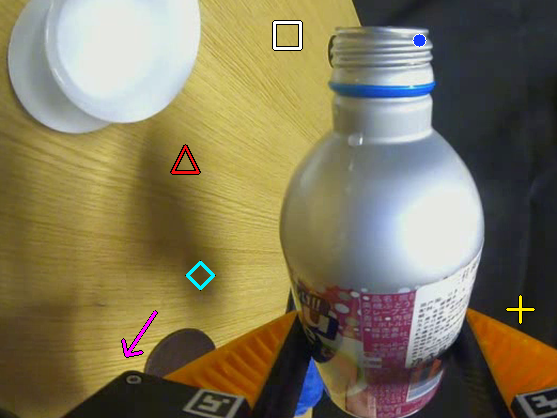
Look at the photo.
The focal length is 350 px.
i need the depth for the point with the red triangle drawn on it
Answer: Approximately 0.257m.
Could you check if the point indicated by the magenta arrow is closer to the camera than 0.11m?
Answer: No.
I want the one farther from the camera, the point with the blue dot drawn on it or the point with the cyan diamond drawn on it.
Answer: The point with the cyan diamond drawn on it.
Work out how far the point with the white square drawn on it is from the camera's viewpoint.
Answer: Approximately 0.344m.
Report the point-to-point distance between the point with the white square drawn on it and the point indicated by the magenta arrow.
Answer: Approximately 0.384m.
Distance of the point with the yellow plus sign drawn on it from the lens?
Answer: Approximately 0.364m.
